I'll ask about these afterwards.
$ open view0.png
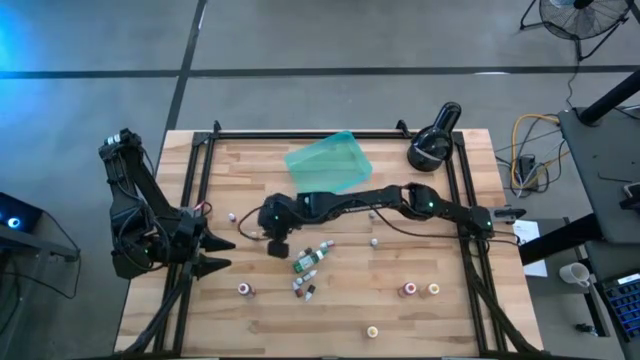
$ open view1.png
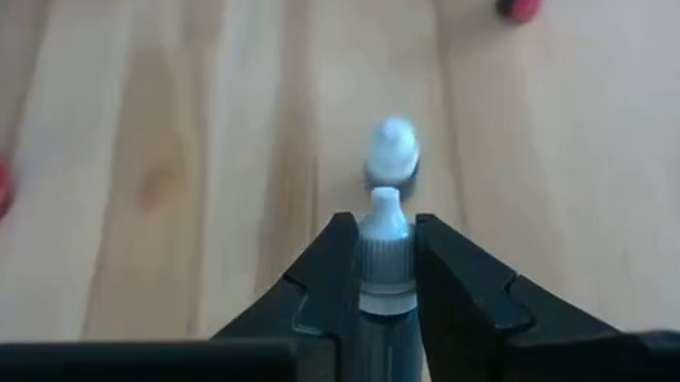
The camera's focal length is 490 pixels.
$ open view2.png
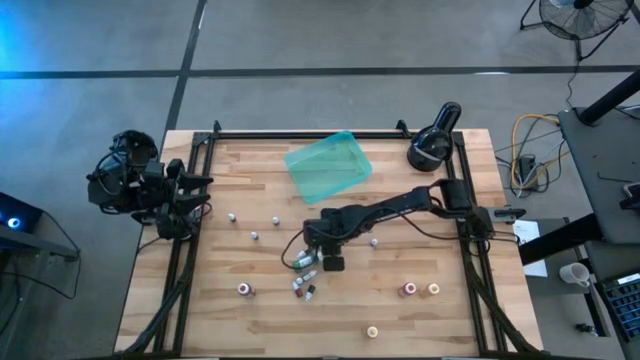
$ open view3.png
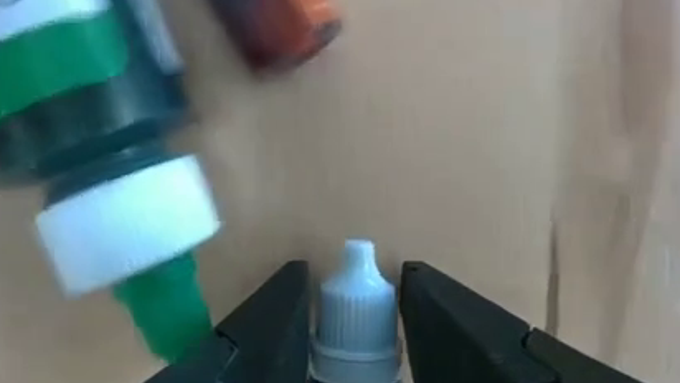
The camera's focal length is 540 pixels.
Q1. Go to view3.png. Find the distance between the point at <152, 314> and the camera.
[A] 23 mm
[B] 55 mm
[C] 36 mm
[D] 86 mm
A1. [D] 86 mm

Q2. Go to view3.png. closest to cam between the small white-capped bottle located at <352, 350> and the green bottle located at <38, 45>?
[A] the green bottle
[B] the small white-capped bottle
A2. [A] the green bottle

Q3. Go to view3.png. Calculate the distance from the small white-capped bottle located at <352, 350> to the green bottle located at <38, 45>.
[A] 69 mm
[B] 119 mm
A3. [A] 69 mm

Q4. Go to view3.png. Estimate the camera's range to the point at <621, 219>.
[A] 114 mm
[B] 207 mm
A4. [A] 114 mm

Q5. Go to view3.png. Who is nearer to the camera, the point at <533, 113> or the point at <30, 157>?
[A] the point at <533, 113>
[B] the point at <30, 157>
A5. [B] the point at <30, 157>

